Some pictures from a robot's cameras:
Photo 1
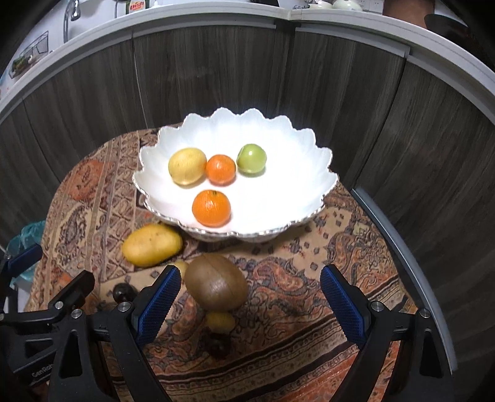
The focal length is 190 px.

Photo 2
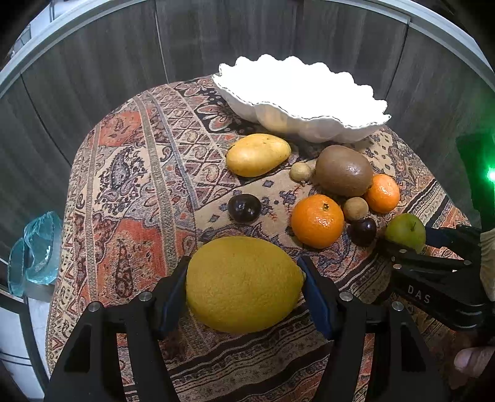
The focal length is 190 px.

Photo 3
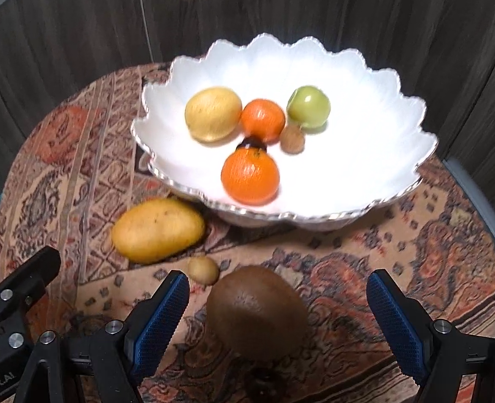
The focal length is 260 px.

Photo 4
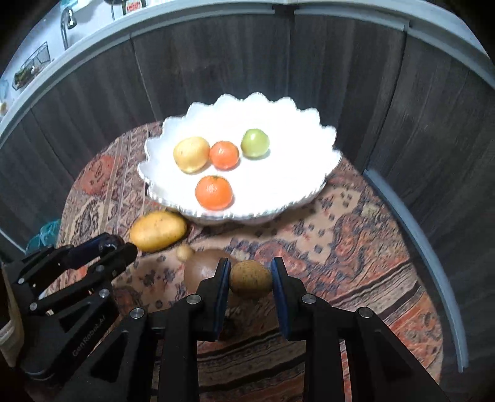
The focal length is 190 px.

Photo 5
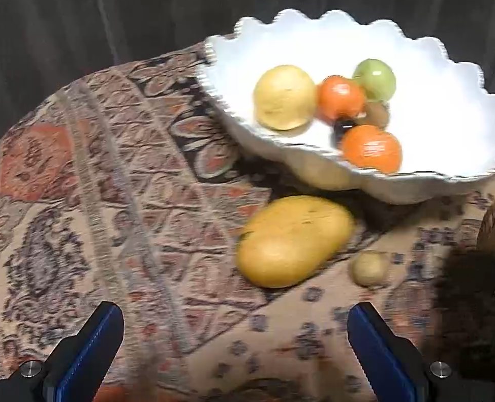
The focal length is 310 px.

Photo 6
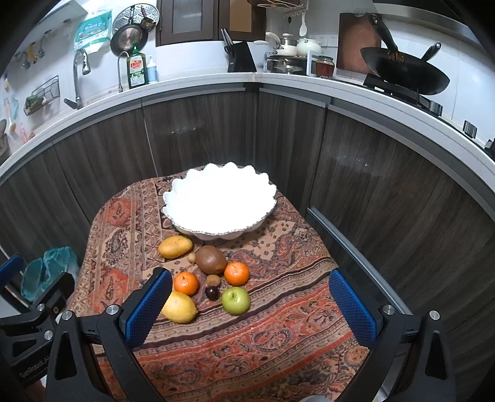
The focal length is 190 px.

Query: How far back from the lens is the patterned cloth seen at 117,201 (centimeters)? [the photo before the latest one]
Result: 22.8 cm
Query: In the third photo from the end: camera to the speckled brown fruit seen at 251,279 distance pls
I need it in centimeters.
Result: 10.4 cm
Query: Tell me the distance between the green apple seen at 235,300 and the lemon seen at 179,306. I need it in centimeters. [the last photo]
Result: 9.4 cm
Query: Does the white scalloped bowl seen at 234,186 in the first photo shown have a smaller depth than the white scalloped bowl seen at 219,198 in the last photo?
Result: yep
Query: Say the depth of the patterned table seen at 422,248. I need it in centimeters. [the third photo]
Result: 19.1 cm
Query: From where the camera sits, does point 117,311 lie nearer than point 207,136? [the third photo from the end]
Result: yep
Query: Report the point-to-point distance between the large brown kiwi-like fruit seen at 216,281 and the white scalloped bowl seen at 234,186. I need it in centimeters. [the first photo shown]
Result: 16.8 cm
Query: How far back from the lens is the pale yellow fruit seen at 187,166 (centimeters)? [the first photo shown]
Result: 25.1 cm
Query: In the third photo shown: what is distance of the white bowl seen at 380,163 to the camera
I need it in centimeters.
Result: 22.5 cm
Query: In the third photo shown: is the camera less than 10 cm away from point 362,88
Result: nope
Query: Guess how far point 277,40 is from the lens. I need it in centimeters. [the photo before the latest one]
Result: 31.4 cm
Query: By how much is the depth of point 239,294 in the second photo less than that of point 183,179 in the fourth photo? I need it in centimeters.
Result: 20.5 cm
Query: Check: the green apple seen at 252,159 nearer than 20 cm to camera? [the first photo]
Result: nope
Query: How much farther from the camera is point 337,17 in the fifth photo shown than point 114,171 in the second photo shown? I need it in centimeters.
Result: 11.2 cm
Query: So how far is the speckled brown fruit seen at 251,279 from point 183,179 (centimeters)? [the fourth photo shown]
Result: 22.3 cm
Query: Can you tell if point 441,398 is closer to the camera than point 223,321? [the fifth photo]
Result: yep
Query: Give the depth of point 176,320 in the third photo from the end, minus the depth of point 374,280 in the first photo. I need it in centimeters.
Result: -14.3 cm
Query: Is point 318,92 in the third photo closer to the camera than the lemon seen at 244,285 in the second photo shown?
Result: nope
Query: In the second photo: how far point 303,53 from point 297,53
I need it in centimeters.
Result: 2.9 cm
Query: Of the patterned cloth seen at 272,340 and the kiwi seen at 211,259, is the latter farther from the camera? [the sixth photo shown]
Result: yep
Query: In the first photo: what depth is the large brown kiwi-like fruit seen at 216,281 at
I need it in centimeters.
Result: 15.6 cm
